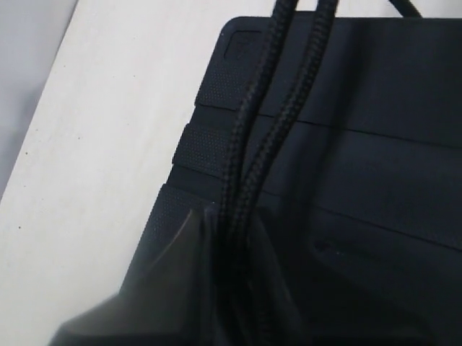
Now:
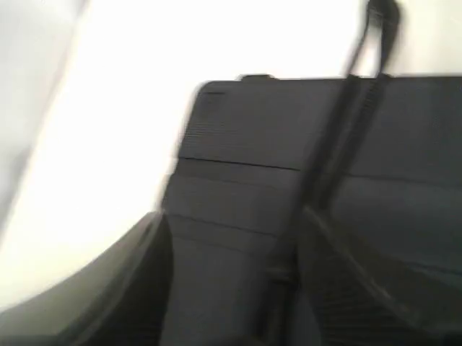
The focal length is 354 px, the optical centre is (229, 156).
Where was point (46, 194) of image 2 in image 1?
[54, 138]
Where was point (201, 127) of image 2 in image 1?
[227, 71]
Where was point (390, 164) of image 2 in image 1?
out of view
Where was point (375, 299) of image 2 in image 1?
on the gripper
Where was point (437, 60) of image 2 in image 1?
out of view
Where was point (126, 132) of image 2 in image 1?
[143, 78]
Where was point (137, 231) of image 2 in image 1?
on the gripper
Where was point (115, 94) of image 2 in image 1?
[134, 36]
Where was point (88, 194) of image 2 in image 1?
[97, 142]
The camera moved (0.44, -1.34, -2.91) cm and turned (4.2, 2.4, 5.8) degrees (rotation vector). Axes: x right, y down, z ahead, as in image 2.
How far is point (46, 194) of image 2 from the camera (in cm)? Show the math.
Same point in image 1: (54, 138)
Lens distortion: small
Corrected for the turn = (54, 138) rotated by (-4.2, -2.4, -5.8) degrees = (35, 183)
Disparity in x = 35 - 46 = -11 px
Pixels from centre = 35 - 229 = -194 px
Depth = (focal length * move right - pixels from centre * move ahead) / disparity = (354 * 0.44 - (-194) * (-2.91)) / (-11) = (155.76 - 564.54) / (-11) = -408.78 / (-11) = 37.2 cm
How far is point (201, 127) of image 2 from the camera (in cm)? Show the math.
Same point in image 1: (227, 71)
Lens distortion: small
Corrected for the turn = (227, 71) rotated by (-4.2, -2.4, -5.8) degrees = (205, 99)
Disparity in y = 99 - 127 = -28 px
Pixels from centre = 99 - 156 = -57 px
Depth = (focal length * move down - pixels from centre * move ahead) / disparity = (354 * (-1.34) - (-57) * (-2.91)) / (-28) = (-474.36 - 165.87) / (-28) = -640.23 / (-28) = 22.9 cm
